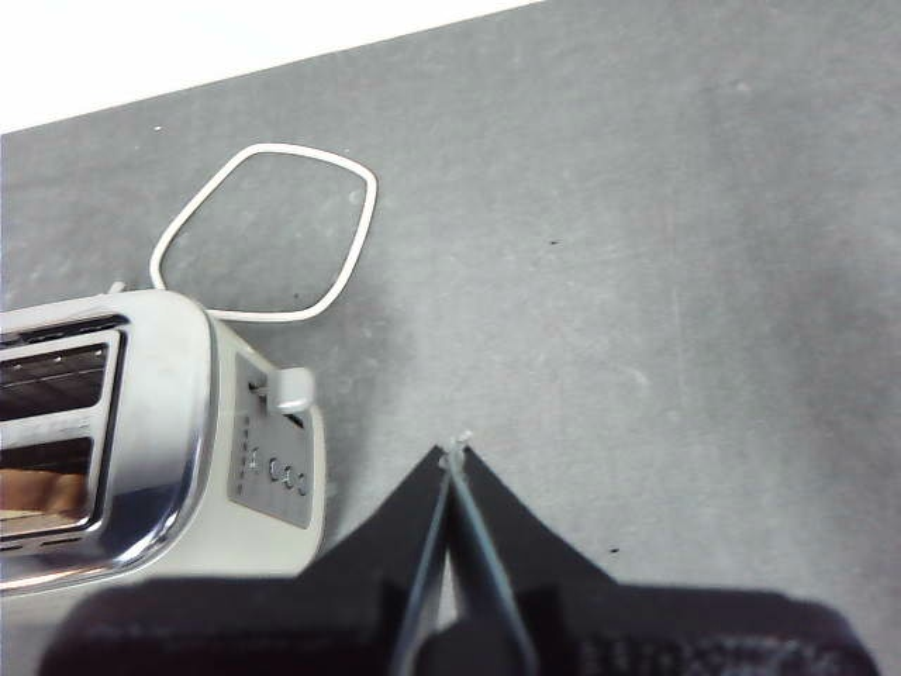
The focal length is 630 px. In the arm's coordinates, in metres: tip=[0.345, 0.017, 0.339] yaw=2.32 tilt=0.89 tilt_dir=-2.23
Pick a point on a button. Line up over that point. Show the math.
Button: at (292, 390)
Where the gripper would land: (554, 613)
Error right in the image: about -0.129 m
Error up in the image: about 0.101 m
Image right, in the arm's axes = (cos(yaw), sin(yaw)) = (cos(2.32), sin(2.32)) = (-0.681, 0.732)
Image up, in the arm's axes = (-sin(yaw), cos(yaw)) = (-0.732, -0.681)
Move = error right * image right + error up * image up = -0.129 * (-0.681, 0.732) + 0.101 * (-0.732, -0.681) = (0.014, -0.163) m
Target = tip + move = (0.345, 0.017) + (0.014, -0.163) = (0.359, -0.146) m
Length of the move = sqrt(0.014^2 + (-0.163)^2) = 0.164 m
Lined up before moving (within 0.02 m)? 0.164 >= 0.02, so no
